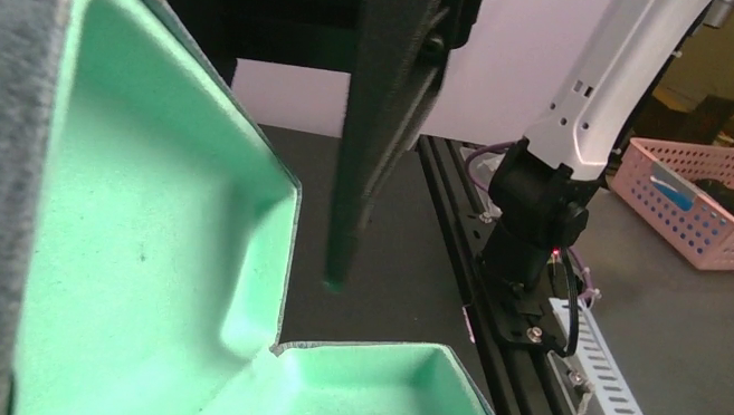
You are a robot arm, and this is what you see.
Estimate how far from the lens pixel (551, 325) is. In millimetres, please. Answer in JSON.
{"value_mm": 467}
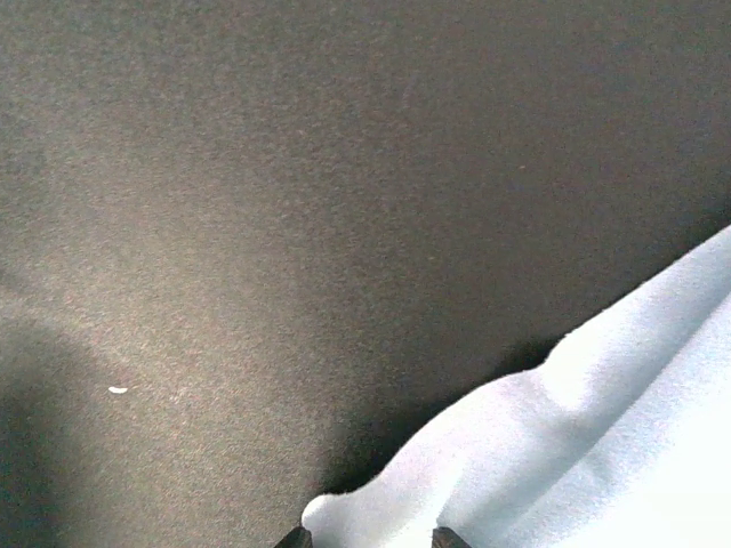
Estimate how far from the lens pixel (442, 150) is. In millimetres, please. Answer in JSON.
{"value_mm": 89}
